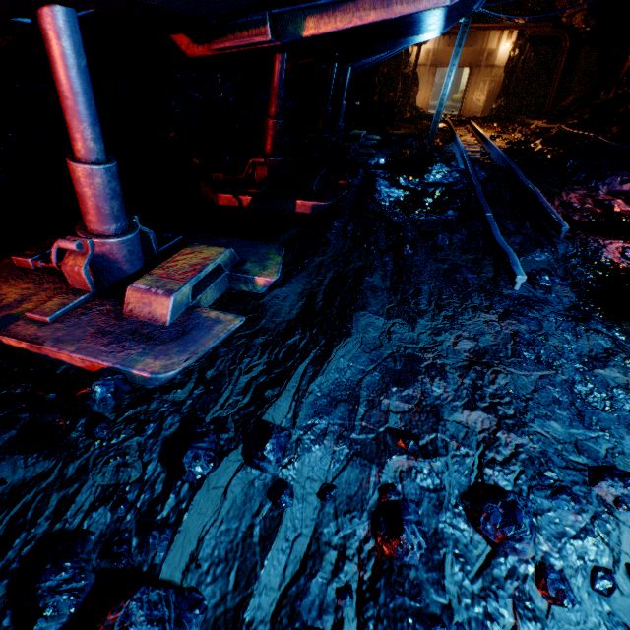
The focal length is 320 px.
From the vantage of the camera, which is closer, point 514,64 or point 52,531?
point 52,531

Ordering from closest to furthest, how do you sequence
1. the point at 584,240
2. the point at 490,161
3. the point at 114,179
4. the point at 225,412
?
the point at 225,412 < the point at 114,179 < the point at 584,240 < the point at 490,161

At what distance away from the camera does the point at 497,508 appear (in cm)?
123

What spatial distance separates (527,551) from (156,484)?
1456 mm

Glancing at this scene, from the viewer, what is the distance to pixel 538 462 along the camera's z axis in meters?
1.47

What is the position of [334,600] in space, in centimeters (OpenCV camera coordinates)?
(6, 96, 106)

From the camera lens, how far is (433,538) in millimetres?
1216

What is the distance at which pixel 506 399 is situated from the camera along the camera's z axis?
1762 millimetres

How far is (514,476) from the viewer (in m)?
1.41

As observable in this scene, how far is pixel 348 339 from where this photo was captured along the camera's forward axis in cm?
207

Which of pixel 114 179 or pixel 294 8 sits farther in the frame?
pixel 294 8

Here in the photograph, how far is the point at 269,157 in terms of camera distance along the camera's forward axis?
441 centimetres

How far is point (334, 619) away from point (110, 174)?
250 centimetres

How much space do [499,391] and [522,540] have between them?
81cm

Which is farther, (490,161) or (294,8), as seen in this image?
(490,161)

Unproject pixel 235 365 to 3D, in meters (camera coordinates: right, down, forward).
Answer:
(-0.47, 0.30, 1.86)

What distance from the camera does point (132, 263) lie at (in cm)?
234

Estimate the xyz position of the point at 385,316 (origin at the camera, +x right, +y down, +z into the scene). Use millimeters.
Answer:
(529, 11, 2367)

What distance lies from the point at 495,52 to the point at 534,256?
64.7 feet

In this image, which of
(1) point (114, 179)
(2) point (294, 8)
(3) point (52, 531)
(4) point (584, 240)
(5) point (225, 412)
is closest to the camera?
(3) point (52, 531)

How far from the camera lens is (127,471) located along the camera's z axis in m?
1.34

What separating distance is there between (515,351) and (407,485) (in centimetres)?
129

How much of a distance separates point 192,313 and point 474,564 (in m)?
1.89
